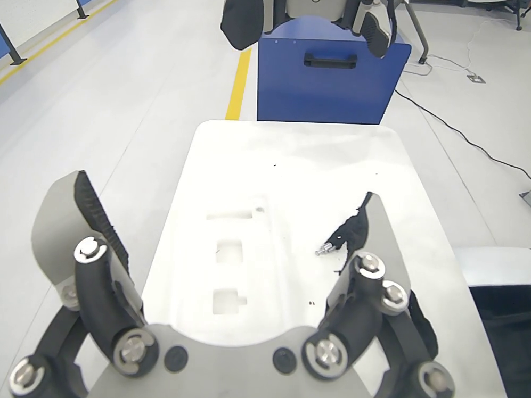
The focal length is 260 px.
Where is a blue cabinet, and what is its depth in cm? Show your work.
Pixel: (326, 98)
Opposite edges: (257, 68), (401, 73)
Apparent size = sqrt((401 - 257)^2 + (73 - 68)^2) = 144 px
Actual size: about 40.6 cm
Depth = focal length * actual size / apparent size = 260 * 40.6 / 144 = 73.3 cm
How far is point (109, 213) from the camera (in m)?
1.322
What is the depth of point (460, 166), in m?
1.431
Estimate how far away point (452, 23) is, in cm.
283.1
